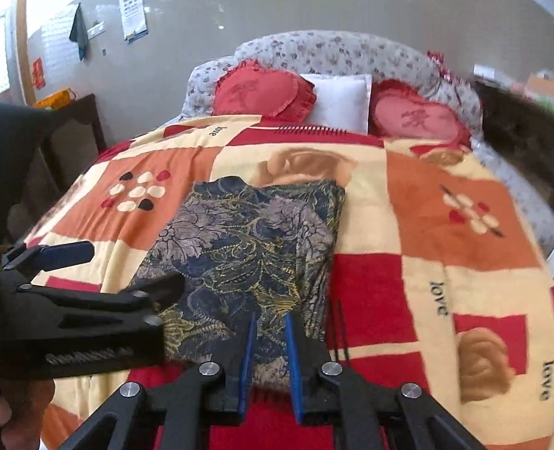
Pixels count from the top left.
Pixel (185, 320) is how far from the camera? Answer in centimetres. 21.4
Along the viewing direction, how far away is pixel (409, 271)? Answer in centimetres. 29.2
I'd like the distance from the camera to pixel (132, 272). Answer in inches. 12.1
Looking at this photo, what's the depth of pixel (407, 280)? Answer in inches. 11.1
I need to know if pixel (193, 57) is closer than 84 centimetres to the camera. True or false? false
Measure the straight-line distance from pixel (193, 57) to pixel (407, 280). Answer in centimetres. 150.1
